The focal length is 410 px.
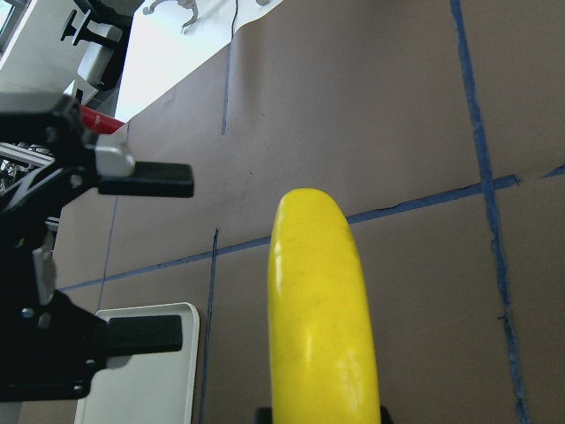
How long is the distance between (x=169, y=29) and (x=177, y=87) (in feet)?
1.609

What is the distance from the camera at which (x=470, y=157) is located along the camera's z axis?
0.375 metres

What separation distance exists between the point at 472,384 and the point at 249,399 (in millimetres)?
271

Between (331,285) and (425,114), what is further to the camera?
(425,114)

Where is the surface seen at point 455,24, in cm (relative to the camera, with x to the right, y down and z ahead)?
(17.9, -19.3, 42.2)

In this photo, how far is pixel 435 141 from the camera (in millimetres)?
405

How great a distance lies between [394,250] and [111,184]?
0.281 meters

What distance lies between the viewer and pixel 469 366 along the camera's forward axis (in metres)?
0.332

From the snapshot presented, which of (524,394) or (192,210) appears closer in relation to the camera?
(524,394)

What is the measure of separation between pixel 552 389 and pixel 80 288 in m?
0.957

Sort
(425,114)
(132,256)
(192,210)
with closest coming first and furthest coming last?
(425,114) → (192,210) → (132,256)

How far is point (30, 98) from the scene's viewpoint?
20.5 cm

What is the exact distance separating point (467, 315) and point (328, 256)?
26.1cm

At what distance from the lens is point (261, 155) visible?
0.601 metres

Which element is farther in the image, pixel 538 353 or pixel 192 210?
pixel 192 210

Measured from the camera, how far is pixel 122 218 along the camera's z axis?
2.955ft

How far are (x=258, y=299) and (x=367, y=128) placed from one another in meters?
0.253

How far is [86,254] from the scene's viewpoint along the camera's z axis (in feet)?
3.265

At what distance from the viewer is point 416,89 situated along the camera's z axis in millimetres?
437

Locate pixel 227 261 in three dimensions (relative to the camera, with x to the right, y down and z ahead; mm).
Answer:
(-82, 73, 595)

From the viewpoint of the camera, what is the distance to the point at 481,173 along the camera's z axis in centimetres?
36.4

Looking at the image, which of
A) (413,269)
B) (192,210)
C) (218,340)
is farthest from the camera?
(192,210)

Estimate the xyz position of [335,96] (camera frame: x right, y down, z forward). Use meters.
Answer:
(0.067, -0.146, 0.522)
